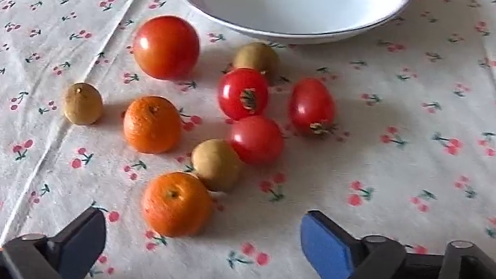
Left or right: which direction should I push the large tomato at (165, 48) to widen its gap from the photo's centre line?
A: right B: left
B
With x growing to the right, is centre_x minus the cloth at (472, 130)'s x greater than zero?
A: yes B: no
B
